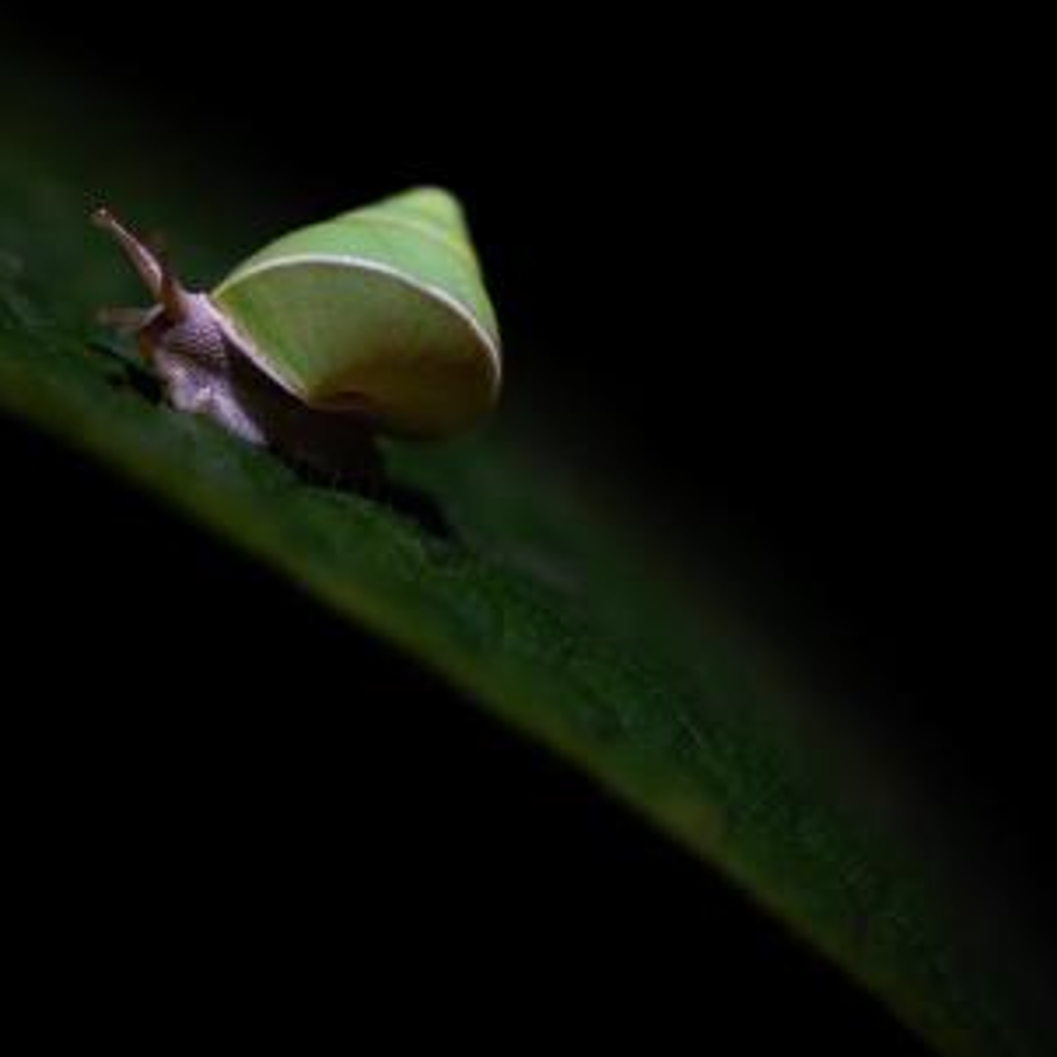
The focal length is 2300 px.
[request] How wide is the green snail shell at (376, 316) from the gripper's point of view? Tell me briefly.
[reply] The breadth of the green snail shell at (376, 316) is about 1.5 centimetres.
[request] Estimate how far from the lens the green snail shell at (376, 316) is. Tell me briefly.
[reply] The green snail shell at (376, 316) has a depth from the camera of 12.2 centimetres.
